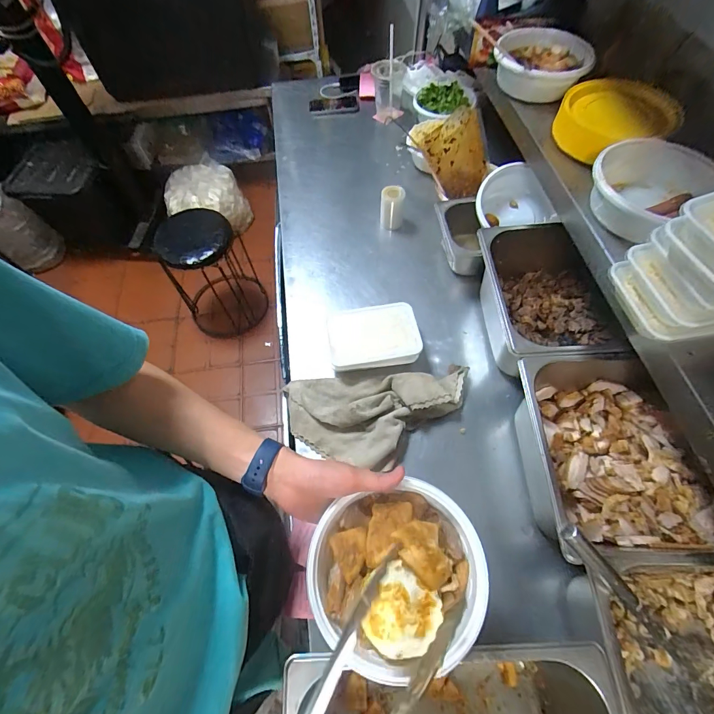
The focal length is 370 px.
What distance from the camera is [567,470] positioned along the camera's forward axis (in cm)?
55.1

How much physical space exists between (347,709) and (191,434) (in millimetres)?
403

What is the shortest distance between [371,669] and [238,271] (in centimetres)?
175.2

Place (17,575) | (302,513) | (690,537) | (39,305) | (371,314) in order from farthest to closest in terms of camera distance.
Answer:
(371,314) > (690,537) > (302,513) > (39,305) > (17,575)

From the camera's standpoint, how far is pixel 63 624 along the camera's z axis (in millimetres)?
214

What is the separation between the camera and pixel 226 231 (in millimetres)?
1417

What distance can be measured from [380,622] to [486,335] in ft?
1.777

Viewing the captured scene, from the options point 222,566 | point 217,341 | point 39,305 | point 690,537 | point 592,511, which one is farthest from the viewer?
point 217,341

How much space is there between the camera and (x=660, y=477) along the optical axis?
20.09 inches

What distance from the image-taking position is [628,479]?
0.531 meters

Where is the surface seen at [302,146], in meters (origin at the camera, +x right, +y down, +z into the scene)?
(-0.154, -0.598, 1.036)

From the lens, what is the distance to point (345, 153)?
3.397 feet

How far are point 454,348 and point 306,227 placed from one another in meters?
0.446

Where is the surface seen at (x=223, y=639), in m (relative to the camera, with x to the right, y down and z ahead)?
(-0.117, 0.246, 0.320)

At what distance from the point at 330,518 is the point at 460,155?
2.540 feet

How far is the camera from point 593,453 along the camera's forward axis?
0.578m

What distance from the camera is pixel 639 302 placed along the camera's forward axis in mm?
431

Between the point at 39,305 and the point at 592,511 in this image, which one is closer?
the point at 39,305

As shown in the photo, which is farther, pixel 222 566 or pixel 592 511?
pixel 592 511

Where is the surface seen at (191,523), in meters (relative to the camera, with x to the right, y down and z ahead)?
(-0.153, 0.153, 0.337)

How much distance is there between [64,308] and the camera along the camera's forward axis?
0.952ft

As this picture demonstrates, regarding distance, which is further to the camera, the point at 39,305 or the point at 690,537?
the point at 690,537

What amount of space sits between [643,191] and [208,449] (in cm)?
71.1
